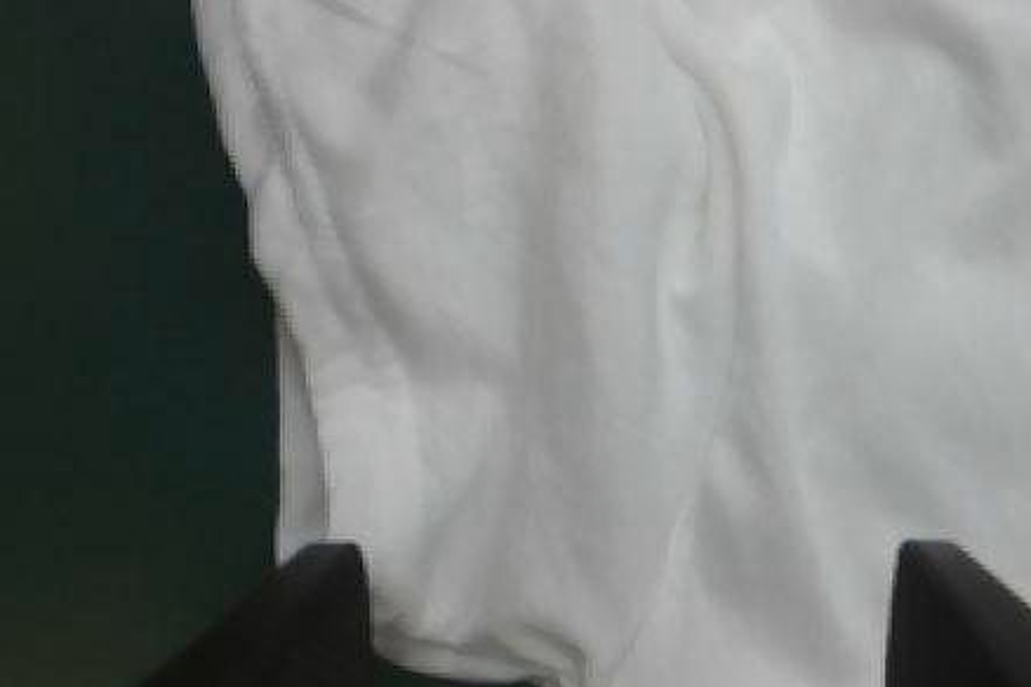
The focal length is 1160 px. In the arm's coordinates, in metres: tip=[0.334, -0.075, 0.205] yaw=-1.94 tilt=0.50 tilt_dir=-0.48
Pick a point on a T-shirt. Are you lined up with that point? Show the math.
T-shirt: at (766, 198)
Where the gripper would land: (607, 559)
Gap right in the image ≈ 0.036 m
Gap up in the image ≈ 0.071 m
Image right, in the arm's axes = (cos(yaw), sin(yaw)) = (cos(-1.94), sin(-1.94)) = (-0.361, -0.933)
Image up, in the arm's axes = (-sin(yaw), cos(yaw)) = (0.933, -0.361)
Move = gap right × image right + gap up × image up = 0.036 × (-0.361, -0.933) + 0.071 × (0.933, -0.361) = (0.053, -0.059) m
Target = tip + move = (0.334, -0.075) + (0.053, -0.059) = (0.387, -0.134) m
Distance to move = √(0.053² + (-0.059)²) = 0.079 m
Lined up (within 0.02 m)? 0.079 ≥ 0.02, so no
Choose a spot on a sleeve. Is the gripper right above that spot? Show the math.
Sleeve: at (462, 118)
Where the gripper would land: (607, 559)
Gap right in the image ≈ -0.025 m
Gap up in the image ≈ 0.082 m
Image right, in the arm's axes = (cos(yaw), sin(yaw)) = (cos(-1.94), sin(-1.94)) = (-0.361, -0.933)
Image up, in the arm's axes = (-sin(yaw), cos(yaw)) = (0.933, -0.361)
Move = gap right × image right + gap up × image up = -0.025 × (-0.361, -0.933) + 0.082 × (0.933, -0.361) = (0.086, -0.006) m
Target = tip + move = (0.334, -0.075) + (0.086, -0.006) = (0.420, -0.081) m
Distance to move = √(0.086² + (-0.006)²) = 0.086 m
Lined up (within 0.02 m)? 0.086 ≥ 0.02, so no
